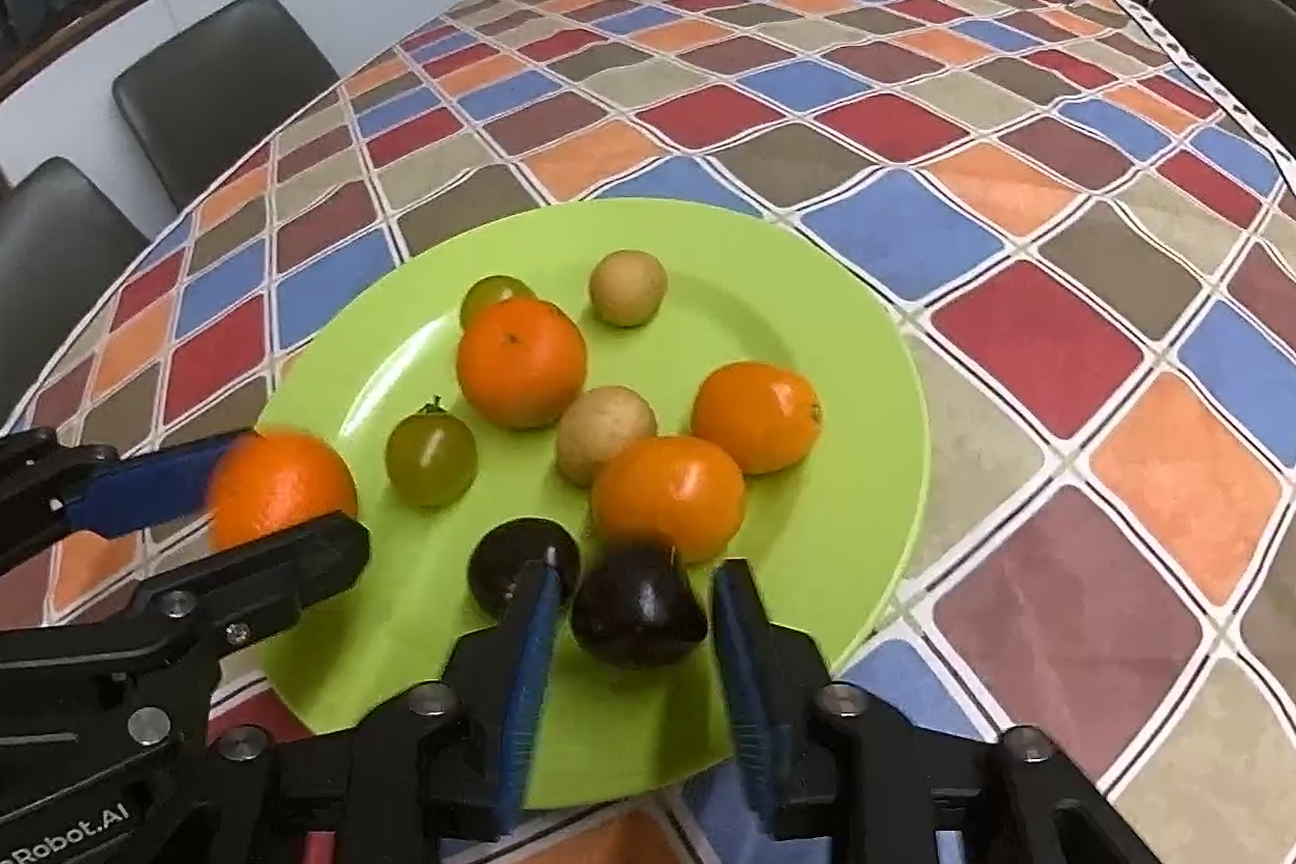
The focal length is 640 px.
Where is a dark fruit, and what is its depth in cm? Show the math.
Position in the image: (638, 611)
Endpoints: (575, 637), (688, 582)
Apparent size = sqrt((688 - 575)**2 + (637 - 582)**2) = 126 px
Physical size ~ 2.6 cm
Depth = focal length * physical size / apparent size = 640 * 2.6 / 126 = 13.2 cm
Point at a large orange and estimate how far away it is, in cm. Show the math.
Position in the image: (522, 358)
Endpoints: (521, 297), (521, 428)
Apparent size = 428 - 297 = 131 px
Physical size ~ 4.0 cm
Depth = focal length * physical size / apparent size = 640 * 4.0 / 131 = 19.5 cm
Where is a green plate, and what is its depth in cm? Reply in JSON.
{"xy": [829, 532], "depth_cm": 15.2}
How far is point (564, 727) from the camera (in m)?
0.132
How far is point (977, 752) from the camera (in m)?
0.072
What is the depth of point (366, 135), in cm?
43.8
